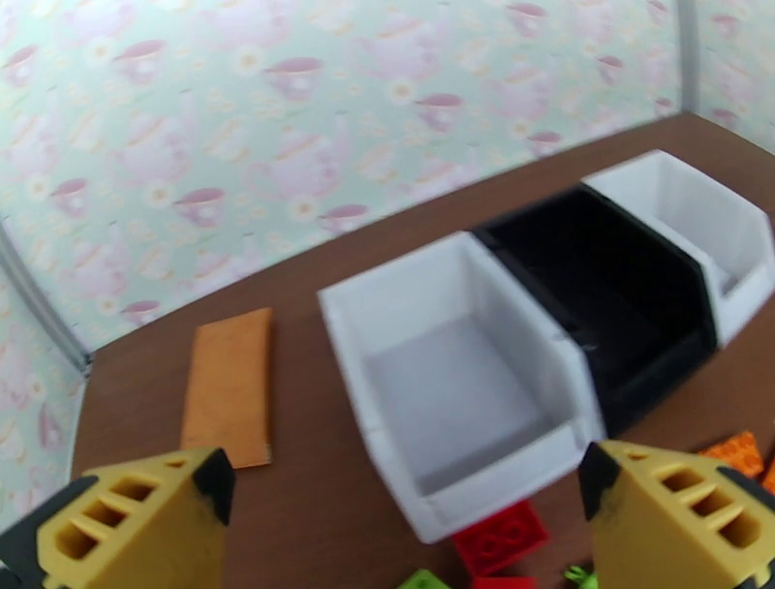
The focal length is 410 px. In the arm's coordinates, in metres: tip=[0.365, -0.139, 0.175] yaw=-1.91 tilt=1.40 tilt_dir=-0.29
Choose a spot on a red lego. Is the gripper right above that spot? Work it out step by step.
Red lego: at (499, 541)
Where the gripper would land: (473, 570)
Error right in the image ≈ 0.016 m
Error up in the image ≈ 0.016 m
Image right, in the arm's axes = (cos(yaw), sin(yaw)) = (cos(-1.91), sin(-1.91)) = (-0.333, -0.943)
Image up, in the arm's axes = (-sin(yaw), cos(yaw)) = (0.943, -0.333)
Move = error right × image right + error up × image up = 0.016 × (-0.333, -0.943) + 0.016 × (0.943, -0.333) = (0.010, -0.020) m
Target = tip + move = (0.365, -0.139) + (0.010, -0.020) = (0.375, -0.159) m
Distance to move = √(0.010² + (-0.020)²) = 0.022 m
Lined up (within 0.02 m)? 0.022 ≥ 0.02, so no
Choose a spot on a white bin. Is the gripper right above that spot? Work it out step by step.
White bin: at (472, 391)
Where the gripper would land: (473, 570)
Error right in the image ≈ 0.011 m
Error up in the image ≈ 0.137 m
Image right, in the arm's axes = (cos(yaw), sin(yaw)) = (cos(-1.91), sin(-1.91)) = (-0.333, -0.943)
Image up, in the arm's axes = (-sin(yaw), cos(yaw)) = (0.943, -0.333)
Move = error right × image right + error up × image up = 0.011 × (-0.333, -0.943) + 0.137 × (0.943, -0.333) = (0.126, -0.056) m
Target = tip + move = (0.365, -0.139) + (0.126, -0.056) = (0.491, -0.195) m
Distance to move = √(0.126² + (-0.056)²) = 0.138 m
Lined up (within 0.02 m)? 0.138 ≥ 0.02, so no
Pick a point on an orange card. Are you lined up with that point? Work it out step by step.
Orange card: at (224, 414)
Where the gripper would land: (473, 570)
Error right in the image ≈ -0.193 m
Error up in the image ≈ 0.133 m
Image right, in the arm's axes = (cos(yaw), sin(yaw)) = (cos(-1.91), sin(-1.91)) = (-0.333, -0.943)
Image up, in the arm's axes = (-sin(yaw), cos(yaw)) = (0.943, -0.333)
Move = error right × image right + error up × image up = -0.193 × (-0.333, -0.943) + 0.133 × (0.943, -0.333) = (0.190, 0.138) m
Target = tip + move = (0.365, -0.139) + (0.190, 0.138) = (0.555, -0.001) m
Distance to move = √(0.190² + 0.138²) = 0.235 m
Lined up (within 0.02 m)? 0.235 ≥ 0.02, so no
